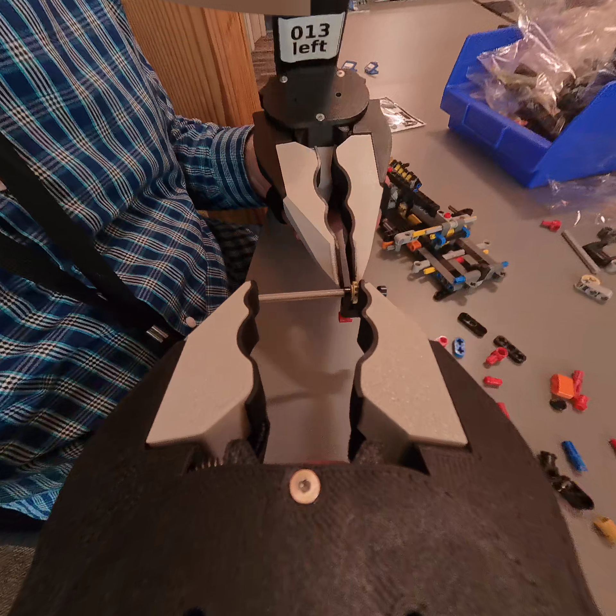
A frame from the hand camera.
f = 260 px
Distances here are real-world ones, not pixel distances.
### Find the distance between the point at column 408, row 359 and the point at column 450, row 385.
0.013 m

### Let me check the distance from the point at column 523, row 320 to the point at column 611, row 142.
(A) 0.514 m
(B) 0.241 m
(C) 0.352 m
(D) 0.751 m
B

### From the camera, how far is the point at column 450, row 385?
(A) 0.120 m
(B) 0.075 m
B

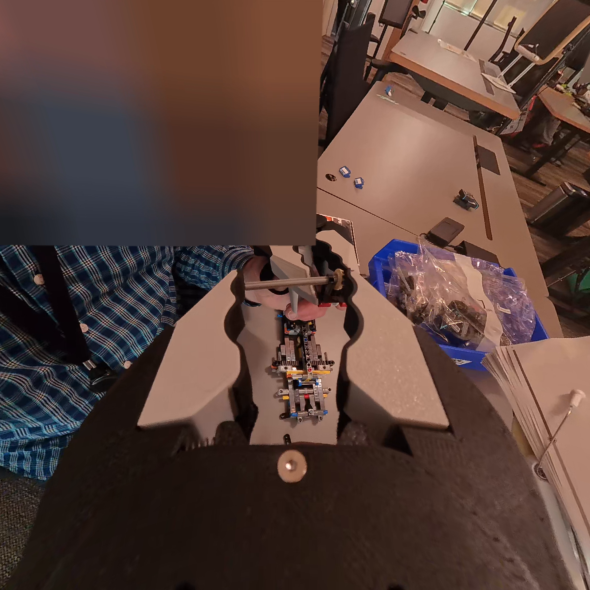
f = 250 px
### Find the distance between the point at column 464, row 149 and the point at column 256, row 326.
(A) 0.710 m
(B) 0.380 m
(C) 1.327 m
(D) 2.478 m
C

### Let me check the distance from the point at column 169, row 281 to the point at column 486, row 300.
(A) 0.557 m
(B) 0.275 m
A

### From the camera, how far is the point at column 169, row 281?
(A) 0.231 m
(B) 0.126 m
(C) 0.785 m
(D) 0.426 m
D

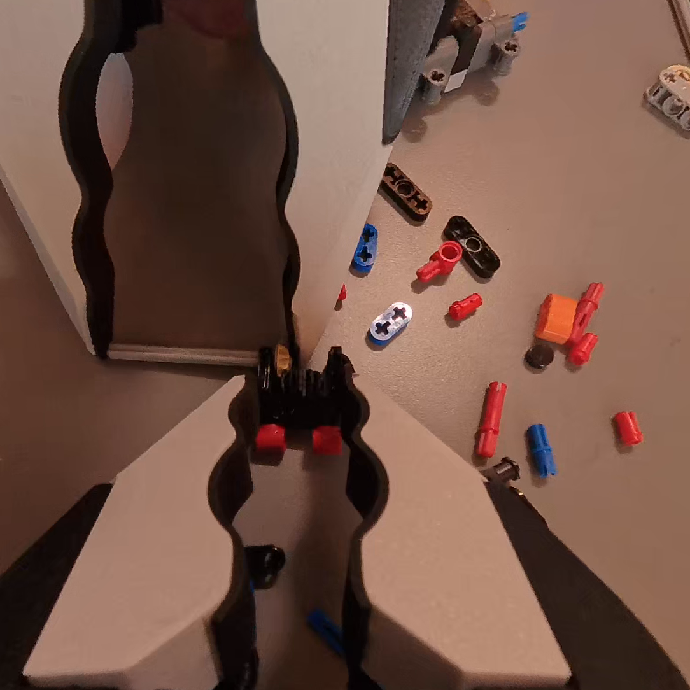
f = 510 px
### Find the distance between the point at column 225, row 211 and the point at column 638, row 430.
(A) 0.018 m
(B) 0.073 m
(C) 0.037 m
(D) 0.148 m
D

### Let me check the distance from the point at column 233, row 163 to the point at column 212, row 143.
0.011 m

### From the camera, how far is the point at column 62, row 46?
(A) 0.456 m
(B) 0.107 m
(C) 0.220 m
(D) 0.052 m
B

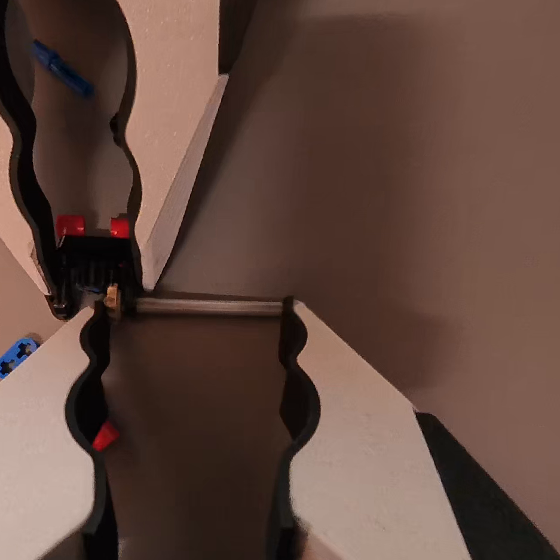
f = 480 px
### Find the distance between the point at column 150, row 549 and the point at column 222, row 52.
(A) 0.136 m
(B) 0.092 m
A

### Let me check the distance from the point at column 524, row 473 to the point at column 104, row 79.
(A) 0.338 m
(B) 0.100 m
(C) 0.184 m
C

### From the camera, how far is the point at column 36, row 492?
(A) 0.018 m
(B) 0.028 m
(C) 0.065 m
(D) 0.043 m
C

